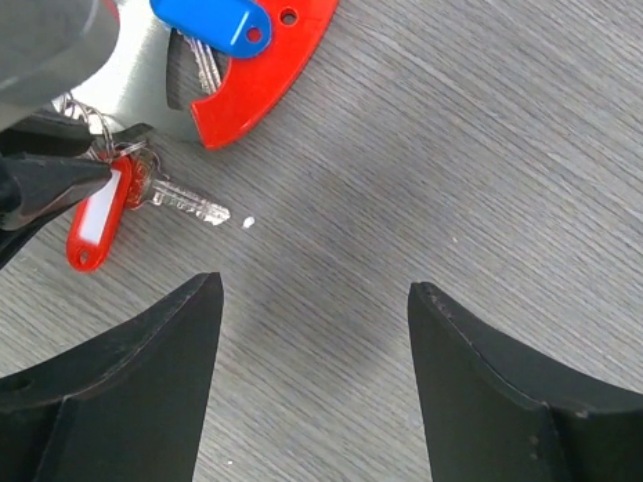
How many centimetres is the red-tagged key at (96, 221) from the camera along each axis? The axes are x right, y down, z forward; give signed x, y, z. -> (-8.3, -0.3, 20.0)
